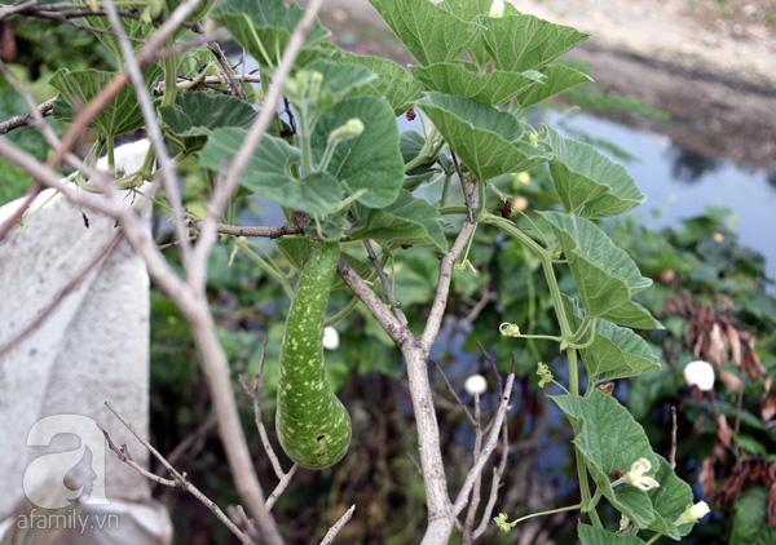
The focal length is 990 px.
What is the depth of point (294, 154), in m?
1.137
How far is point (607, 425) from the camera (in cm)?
134.7
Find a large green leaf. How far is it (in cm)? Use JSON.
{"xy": [273, 172], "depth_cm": 111.1}
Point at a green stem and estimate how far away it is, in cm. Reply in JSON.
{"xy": [170, 79], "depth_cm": 122.9}
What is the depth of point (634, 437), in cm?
133.7
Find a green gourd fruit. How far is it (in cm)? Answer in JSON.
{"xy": [307, 371], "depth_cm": 122.3}
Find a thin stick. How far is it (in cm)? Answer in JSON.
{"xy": [485, 448], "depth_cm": 127.3}
